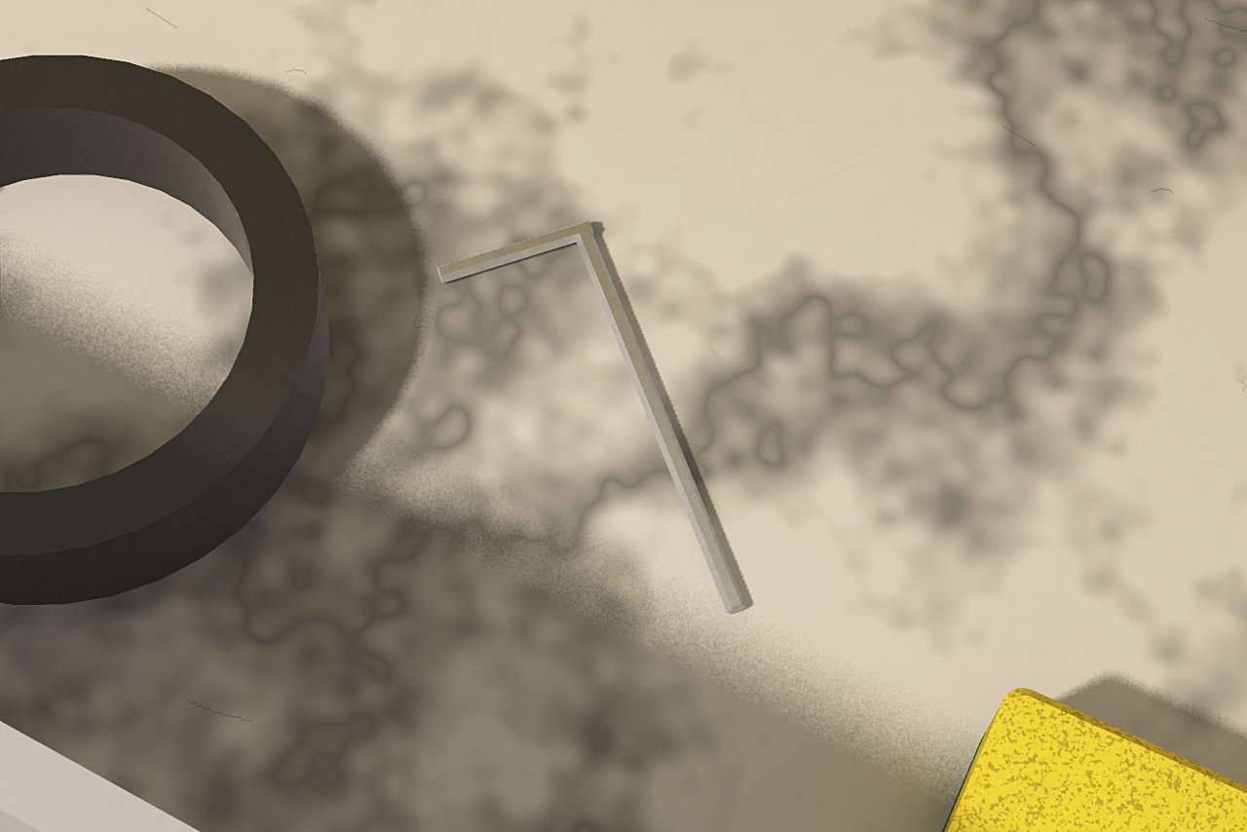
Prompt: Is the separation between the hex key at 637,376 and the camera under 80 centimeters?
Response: yes

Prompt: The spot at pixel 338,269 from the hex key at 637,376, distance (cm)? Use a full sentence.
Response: The straight-line distance between the spot at pixel 338,269 and the hex key at 637,376 is 6.1 centimeters.

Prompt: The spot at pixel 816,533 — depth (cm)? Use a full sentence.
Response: In this image, the depth of the spot at pixel 816,533 is roughly 43.3 centimeters.

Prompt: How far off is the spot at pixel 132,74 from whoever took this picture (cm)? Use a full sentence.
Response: The z-distance from the camera to the spot at pixel 132,74 is 44.0 centimeters.

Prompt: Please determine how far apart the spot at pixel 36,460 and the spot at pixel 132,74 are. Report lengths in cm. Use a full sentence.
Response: The vector from the spot at pixel 36,460 to the spot at pixel 132,74 has a length of 7.3 centimeters.

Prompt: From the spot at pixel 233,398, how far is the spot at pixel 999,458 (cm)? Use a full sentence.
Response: Measured in 3D, the distance from the spot at pixel 233,398 to the spot at pixel 999,458 is 13.9 centimeters.

